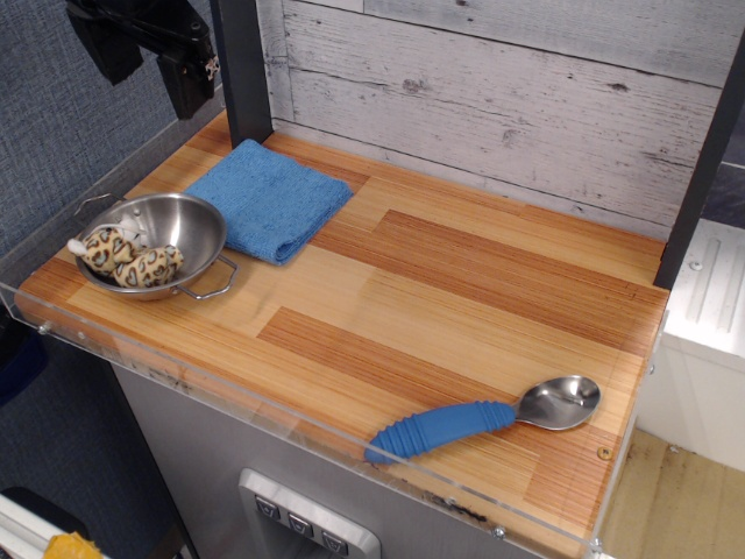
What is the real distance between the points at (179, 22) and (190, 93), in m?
0.040
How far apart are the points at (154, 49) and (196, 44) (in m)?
0.037
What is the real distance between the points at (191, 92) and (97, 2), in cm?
6.5
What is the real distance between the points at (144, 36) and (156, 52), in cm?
1.0
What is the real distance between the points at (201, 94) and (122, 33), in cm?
5.2
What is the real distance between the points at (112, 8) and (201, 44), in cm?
5.0
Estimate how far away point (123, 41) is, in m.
0.413
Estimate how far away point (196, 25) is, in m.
0.356
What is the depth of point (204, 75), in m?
0.372
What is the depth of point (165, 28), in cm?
35.5
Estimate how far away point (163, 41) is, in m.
0.375
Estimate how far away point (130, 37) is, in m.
0.386
